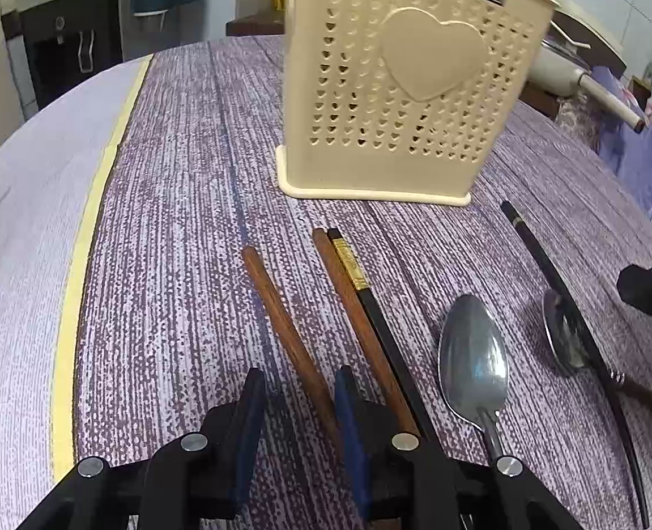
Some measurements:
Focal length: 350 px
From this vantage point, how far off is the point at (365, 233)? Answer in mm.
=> 187 millimetres
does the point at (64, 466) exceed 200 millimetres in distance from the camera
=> nope
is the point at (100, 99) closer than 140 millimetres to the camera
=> nope
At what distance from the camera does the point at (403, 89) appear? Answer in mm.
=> 156 millimetres
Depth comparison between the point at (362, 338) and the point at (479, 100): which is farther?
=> the point at (479, 100)
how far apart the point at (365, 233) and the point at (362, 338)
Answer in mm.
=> 67 millimetres
